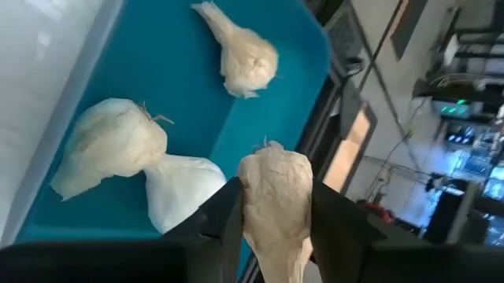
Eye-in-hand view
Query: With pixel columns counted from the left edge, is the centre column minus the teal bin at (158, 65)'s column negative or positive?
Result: Positive.
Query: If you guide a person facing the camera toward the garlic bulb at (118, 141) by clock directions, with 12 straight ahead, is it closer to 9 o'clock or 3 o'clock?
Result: 3 o'clock.
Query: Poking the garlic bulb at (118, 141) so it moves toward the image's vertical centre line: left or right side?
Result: Left.
